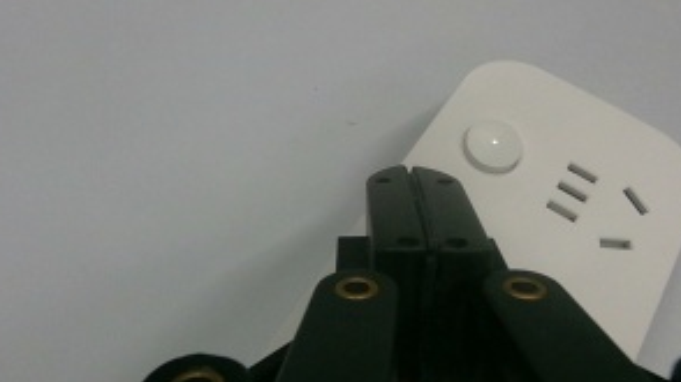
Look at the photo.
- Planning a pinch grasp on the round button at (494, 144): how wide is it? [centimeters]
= 1.5
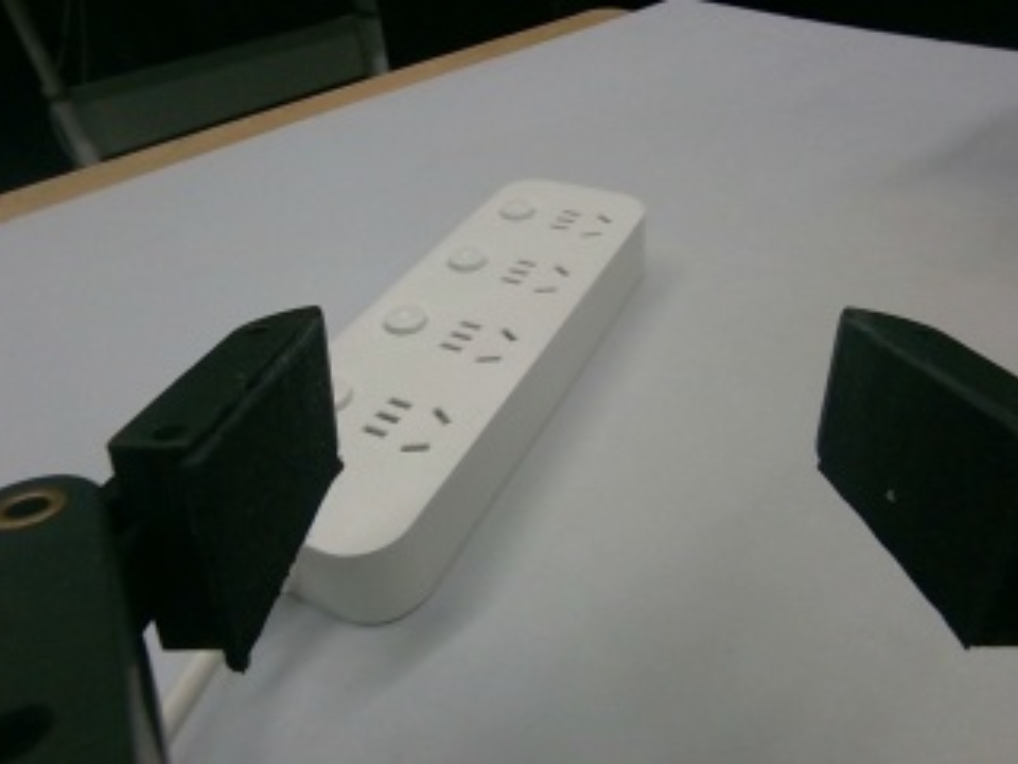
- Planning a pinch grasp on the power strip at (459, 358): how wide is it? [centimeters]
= 7.5
